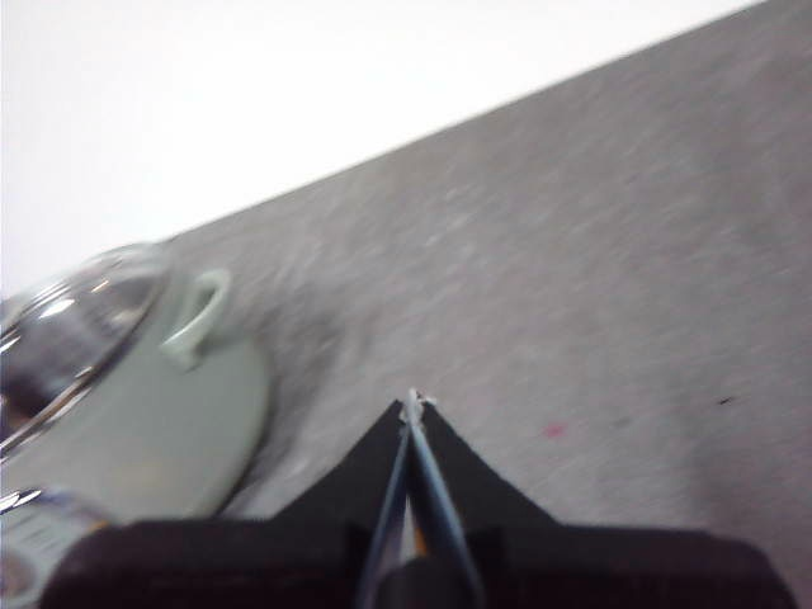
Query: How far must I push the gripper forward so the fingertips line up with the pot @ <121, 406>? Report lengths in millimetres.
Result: 169
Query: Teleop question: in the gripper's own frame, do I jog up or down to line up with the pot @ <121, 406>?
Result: down
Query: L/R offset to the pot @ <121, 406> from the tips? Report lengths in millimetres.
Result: left 167
